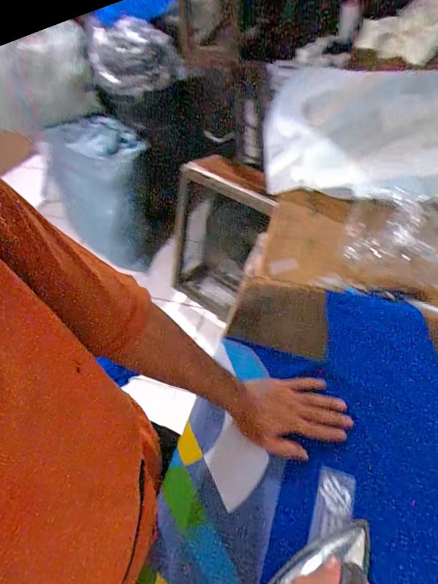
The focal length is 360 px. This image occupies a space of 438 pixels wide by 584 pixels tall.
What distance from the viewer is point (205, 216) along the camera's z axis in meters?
1.50

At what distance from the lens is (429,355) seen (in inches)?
24.28

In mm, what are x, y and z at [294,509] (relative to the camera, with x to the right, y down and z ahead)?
(107, 307, 505)

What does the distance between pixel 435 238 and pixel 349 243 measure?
7.97 inches

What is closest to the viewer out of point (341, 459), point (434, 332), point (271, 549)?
point (271, 549)

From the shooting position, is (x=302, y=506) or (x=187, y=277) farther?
(x=187, y=277)

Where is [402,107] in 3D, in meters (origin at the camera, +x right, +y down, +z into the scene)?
(0.493, -0.496, 0.961)

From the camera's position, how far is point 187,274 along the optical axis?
1782 mm

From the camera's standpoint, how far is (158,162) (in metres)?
1.48

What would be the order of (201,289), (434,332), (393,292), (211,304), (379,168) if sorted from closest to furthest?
(434,332) → (393,292) → (379,168) → (211,304) → (201,289)

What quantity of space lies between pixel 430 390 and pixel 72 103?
163.2 cm

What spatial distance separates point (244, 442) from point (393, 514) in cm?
23.3

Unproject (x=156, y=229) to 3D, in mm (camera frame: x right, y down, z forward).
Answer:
(-296, -301, 1705)

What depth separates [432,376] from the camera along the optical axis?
1.958 feet

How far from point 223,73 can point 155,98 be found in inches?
11.26

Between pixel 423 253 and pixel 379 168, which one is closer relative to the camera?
pixel 423 253

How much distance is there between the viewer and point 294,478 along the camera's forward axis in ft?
1.72

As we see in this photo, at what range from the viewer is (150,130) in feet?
4.98

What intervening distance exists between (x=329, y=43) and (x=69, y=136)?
1062mm

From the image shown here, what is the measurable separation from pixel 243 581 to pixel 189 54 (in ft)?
5.44

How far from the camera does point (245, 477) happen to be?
583 mm

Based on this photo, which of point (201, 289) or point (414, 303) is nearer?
point (414, 303)

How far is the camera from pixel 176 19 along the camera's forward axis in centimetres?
139.9
